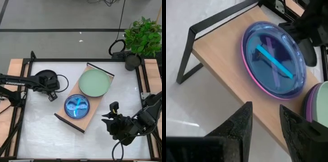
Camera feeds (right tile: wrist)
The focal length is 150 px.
- Ignoring left-right and up-down, how far ahead of the fingers along the approach axis is the purple plate near column 308, row 104?
- 121 mm more.
- sideways move needed to align with the purple plate near column 308, row 104?
- Something like 88 mm to the right.
- Give the horizontal offset in the image from the fingertips to the pink plate near column 253, row 77.
- That's 5 mm to the left.
